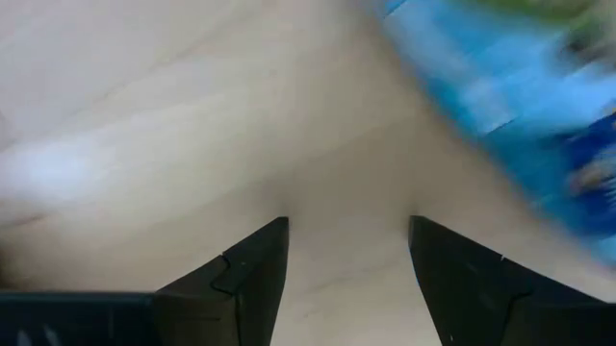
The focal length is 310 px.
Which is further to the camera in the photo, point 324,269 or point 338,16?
point 324,269

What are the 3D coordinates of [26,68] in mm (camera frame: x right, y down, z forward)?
(-86, -33, 93)

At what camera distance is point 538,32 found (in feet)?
0.26

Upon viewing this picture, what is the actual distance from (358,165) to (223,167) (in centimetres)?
4.3

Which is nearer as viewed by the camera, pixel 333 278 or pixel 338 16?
pixel 338 16

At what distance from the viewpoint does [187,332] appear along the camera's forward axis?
4.2 centimetres

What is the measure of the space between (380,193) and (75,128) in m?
0.10

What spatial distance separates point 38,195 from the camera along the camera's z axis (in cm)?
10.6

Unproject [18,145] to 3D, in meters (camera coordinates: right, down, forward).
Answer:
(-0.095, -0.010, 0.101)

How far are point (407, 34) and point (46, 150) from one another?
118 millimetres

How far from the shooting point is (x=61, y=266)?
114 millimetres

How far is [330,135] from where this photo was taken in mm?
95

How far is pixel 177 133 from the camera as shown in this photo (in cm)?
9.7

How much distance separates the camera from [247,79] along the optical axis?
9.1cm

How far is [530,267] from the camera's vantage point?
0.11 metres

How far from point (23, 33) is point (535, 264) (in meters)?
0.18

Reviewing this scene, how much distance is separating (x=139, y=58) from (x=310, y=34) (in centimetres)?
5.1

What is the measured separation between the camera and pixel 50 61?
0.302 ft

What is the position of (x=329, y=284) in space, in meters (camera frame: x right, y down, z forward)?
(0.007, 0.038, 0.111)

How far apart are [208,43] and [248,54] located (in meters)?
0.01
